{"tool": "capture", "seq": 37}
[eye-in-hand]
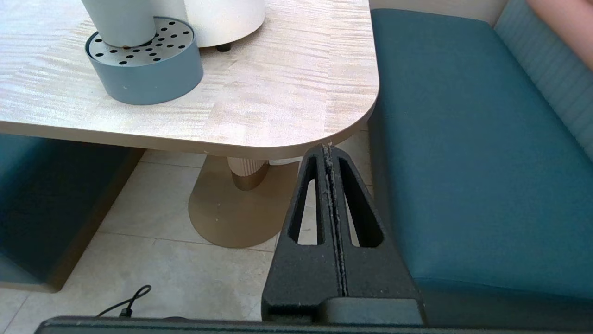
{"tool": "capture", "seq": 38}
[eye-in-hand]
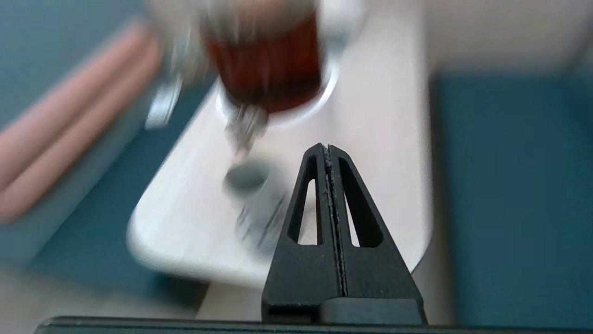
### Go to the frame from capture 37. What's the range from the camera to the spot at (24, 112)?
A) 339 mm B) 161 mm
A) 339 mm

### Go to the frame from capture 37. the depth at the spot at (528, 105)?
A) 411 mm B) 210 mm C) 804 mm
C) 804 mm

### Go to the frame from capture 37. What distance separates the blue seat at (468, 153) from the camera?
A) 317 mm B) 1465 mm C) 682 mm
C) 682 mm

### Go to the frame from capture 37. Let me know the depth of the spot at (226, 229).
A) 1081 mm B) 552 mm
A) 1081 mm

